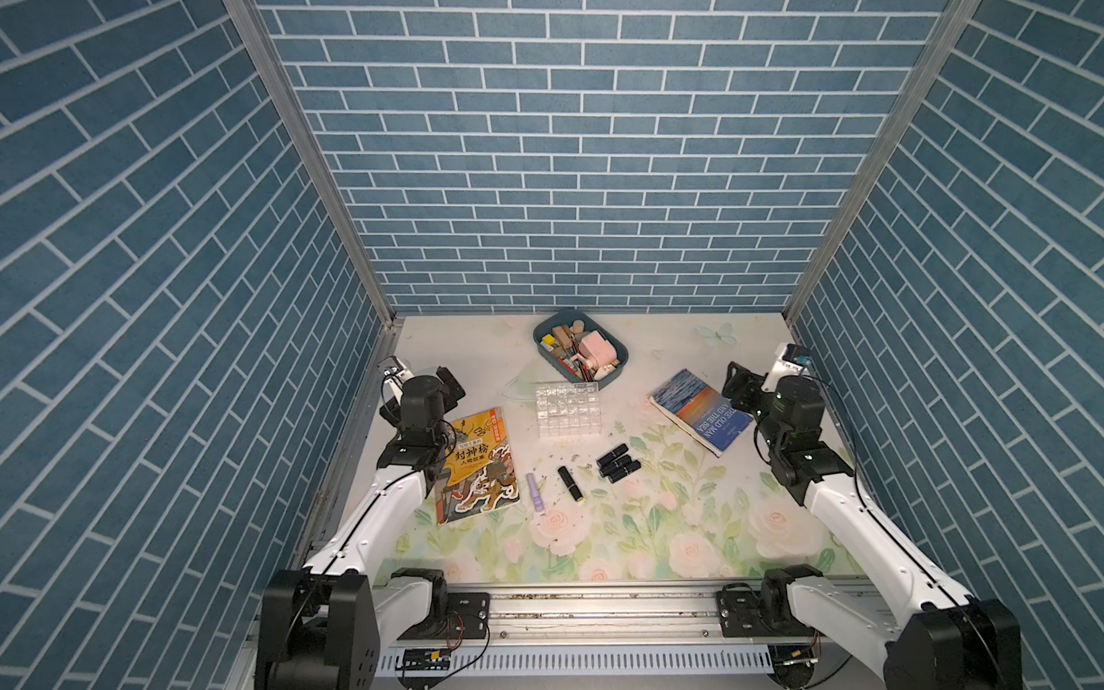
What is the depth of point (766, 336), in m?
1.21
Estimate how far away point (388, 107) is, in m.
0.84
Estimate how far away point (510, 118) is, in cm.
85.4
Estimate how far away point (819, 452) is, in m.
0.62
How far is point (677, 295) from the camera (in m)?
1.22
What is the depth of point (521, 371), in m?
1.11
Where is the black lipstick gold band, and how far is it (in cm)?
(576, 492), 89.7 cm
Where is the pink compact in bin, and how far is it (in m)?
(593, 346), 1.068 m
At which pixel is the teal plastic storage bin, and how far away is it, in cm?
(575, 344), 111.7 cm
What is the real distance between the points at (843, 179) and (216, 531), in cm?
138.5
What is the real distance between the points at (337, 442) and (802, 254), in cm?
127.0
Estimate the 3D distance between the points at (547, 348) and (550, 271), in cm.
21.3
